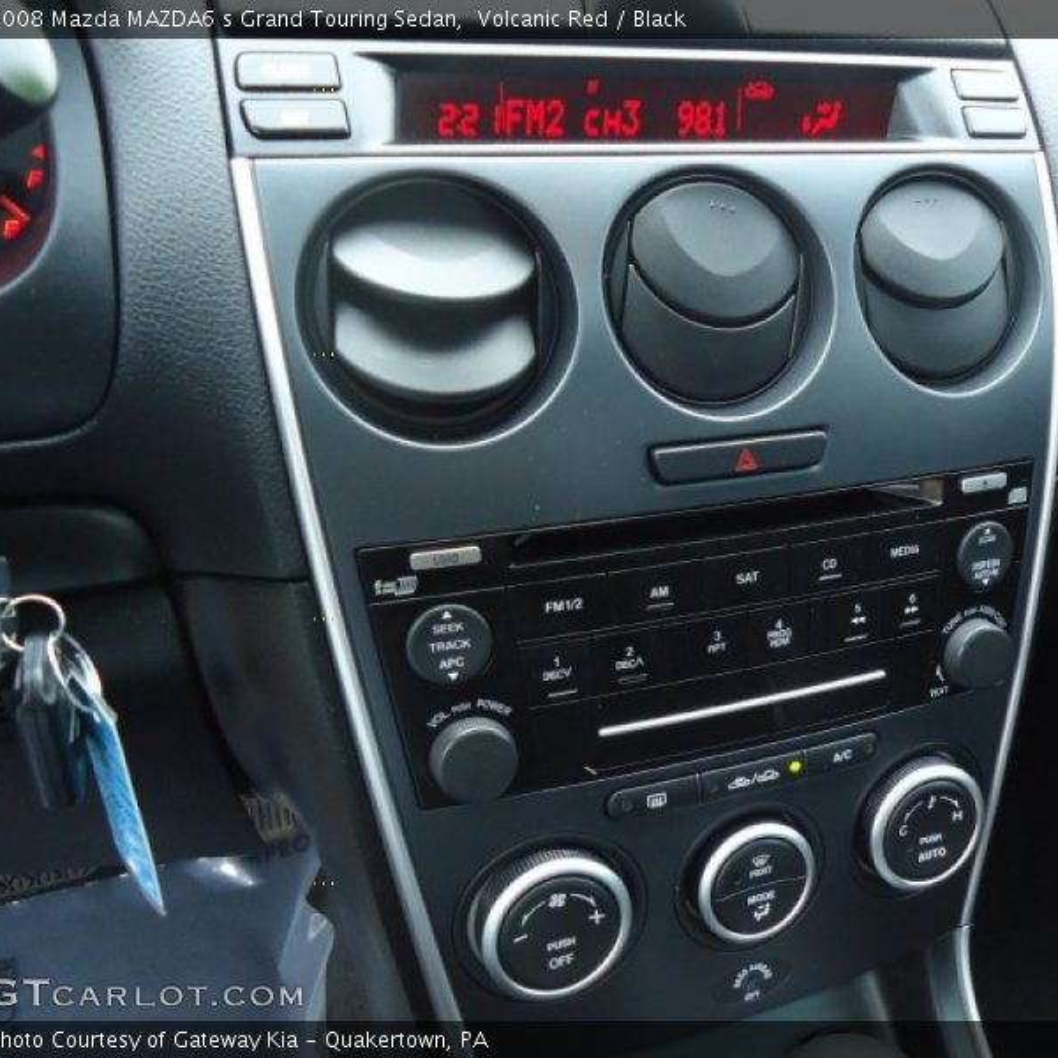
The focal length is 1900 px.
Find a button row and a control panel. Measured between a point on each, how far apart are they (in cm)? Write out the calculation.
Button row: at (722, 582), depth ≈ 66.2 cm
Control panel: at (662, 491), depth ≈ 63.9 cm
Difference in the image plane ≈ 3.8 cm
Depth difference = 66.2 - 63.9 = 2.3 cm
Straight-line distance = √(difference in the image plane² + depth difference²) = √(3.8² + 2.3²) = 4.4 cm
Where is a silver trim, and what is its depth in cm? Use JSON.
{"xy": [1037, 575], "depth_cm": 73.9}
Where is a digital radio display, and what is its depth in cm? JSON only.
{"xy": [646, 108], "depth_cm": 63.5}
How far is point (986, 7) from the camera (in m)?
0.701
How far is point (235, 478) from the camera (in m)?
0.612
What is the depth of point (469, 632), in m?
0.630
